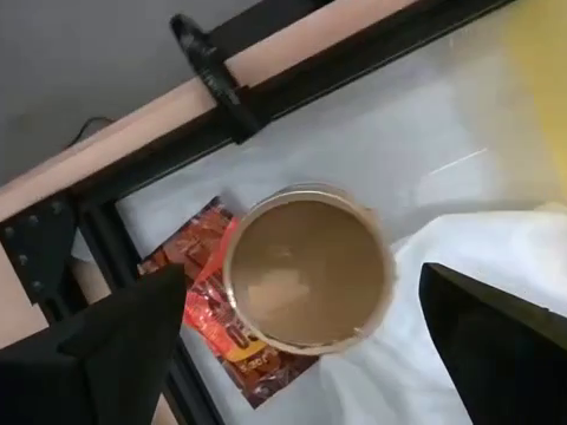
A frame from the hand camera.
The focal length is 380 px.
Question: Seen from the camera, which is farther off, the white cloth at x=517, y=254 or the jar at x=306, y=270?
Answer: Out of the white cloth at x=517, y=254 and the jar at x=306, y=270, the one further from the camera is the white cloth.

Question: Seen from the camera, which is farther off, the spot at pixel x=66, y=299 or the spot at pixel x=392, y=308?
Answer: Out of the spot at pixel x=66, y=299 and the spot at pixel x=392, y=308, the one further from the camera is the spot at pixel x=66, y=299.

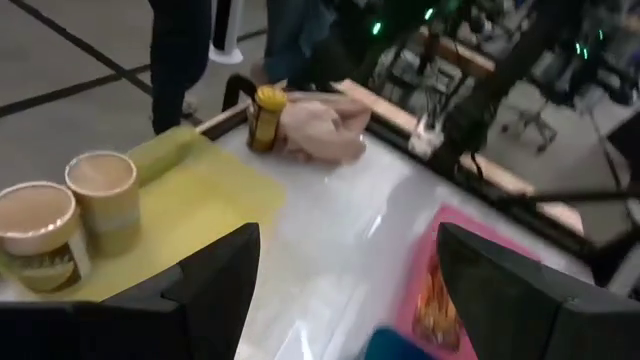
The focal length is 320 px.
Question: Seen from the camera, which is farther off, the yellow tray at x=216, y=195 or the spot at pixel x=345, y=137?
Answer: Out of the yellow tray at x=216, y=195 and the spot at pixel x=345, y=137, the one further from the camera is the spot at pixel x=345, y=137.

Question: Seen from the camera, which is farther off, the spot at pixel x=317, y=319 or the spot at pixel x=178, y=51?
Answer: Out of the spot at pixel x=317, y=319 and the spot at pixel x=178, y=51, the one further from the camera is the spot at pixel x=178, y=51.

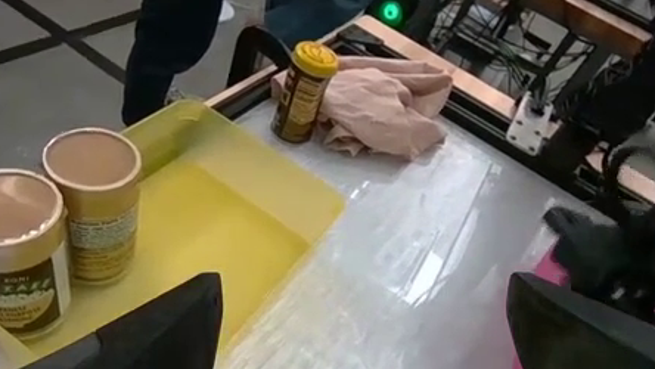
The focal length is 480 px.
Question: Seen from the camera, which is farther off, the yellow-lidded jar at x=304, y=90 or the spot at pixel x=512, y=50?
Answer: Out of the yellow-lidded jar at x=304, y=90 and the spot at pixel x=512, y=50, the one further from the camera is the spot at pixel x=512, y=50.

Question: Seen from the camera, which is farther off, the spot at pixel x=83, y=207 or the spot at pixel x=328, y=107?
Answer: Out of the spot at pixel x=83, y=207 and the spot at pixel x=328, y=107, the one further from the camera is the spot at pixel x=328, y=107.

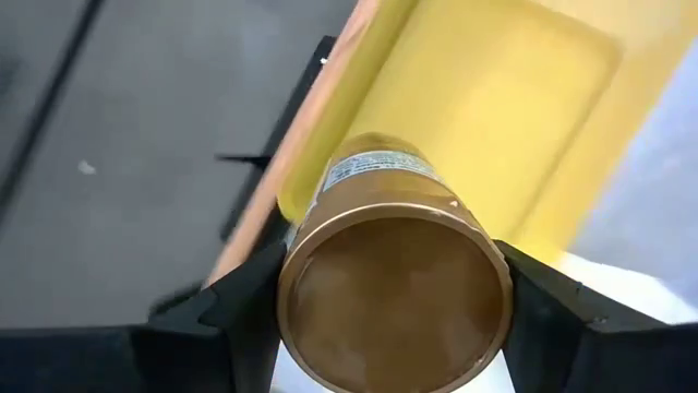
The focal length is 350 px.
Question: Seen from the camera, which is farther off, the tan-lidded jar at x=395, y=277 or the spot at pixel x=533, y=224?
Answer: Out of the tan-lidded jar at x=395, y=277 and the spot at pixel x=533, y=224, the one further from the camera is the spot at pixel x=533, y=224.

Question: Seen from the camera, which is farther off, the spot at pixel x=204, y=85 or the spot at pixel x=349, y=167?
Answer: Out of the spot at pixel x=204, y=85 and the spot at pixel x=349, y=167, the one further from the camera is the spot at pixel x=204, y=85.

